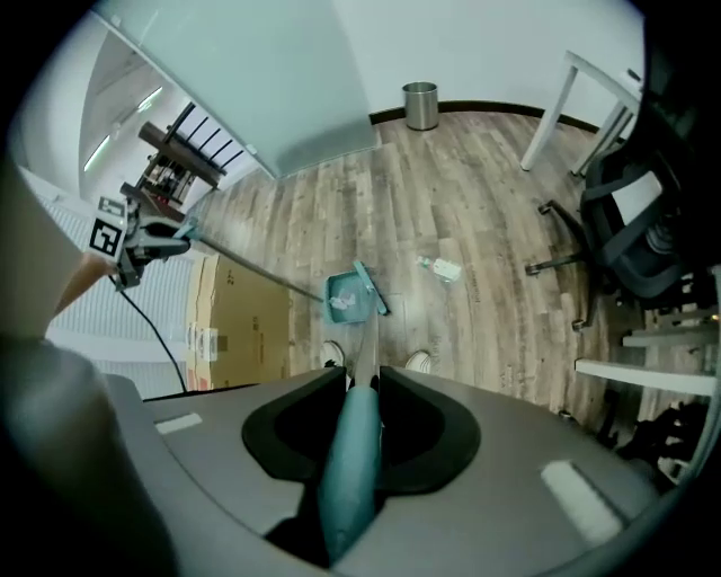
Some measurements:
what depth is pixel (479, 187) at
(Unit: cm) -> 73.5 centimeters, roughly.
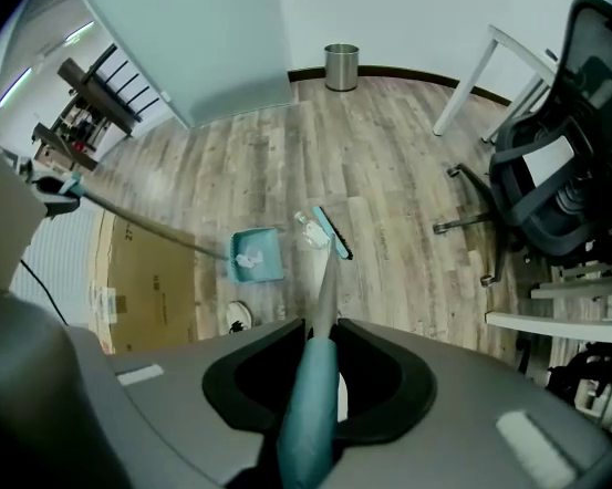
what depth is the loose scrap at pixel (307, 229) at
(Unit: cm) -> 74.2 centimeters, roughly.
